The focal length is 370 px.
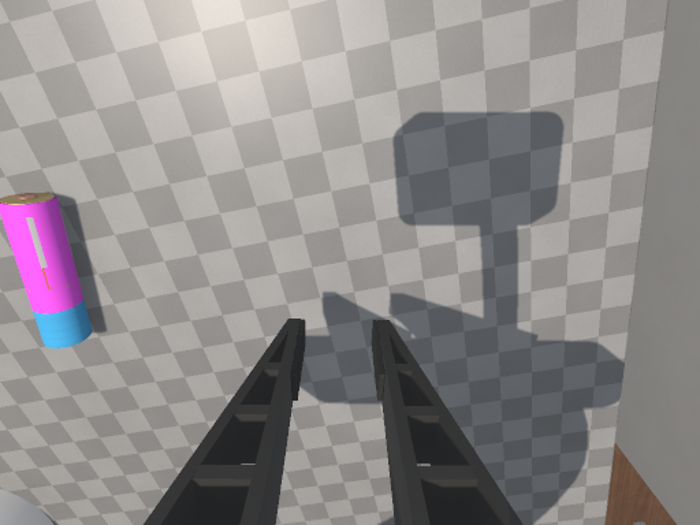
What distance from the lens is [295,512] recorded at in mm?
238

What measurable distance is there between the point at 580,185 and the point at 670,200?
0.223 meters

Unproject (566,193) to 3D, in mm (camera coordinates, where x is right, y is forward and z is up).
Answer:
(88, 153, 28)

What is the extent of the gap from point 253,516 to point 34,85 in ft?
0.536

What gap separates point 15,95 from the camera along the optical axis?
5.46 inches

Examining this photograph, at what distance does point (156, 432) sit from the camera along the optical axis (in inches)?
8.26

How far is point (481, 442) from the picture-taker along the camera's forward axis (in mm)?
212

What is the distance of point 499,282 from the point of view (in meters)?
0.170

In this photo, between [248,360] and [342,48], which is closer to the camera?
[342,48]

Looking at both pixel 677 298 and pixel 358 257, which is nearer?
pixel 358 257

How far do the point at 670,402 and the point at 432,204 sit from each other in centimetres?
35.6

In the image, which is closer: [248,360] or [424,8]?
[424,8]

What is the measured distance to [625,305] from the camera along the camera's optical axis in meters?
0.175

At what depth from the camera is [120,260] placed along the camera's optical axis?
6.54 inches

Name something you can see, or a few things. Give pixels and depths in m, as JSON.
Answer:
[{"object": "battery", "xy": [47, 267], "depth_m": 0.150}]

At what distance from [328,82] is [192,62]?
49 mm

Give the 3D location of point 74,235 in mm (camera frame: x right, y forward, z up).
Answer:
(-119, 161, 11)

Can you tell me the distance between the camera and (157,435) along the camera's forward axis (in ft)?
0.691
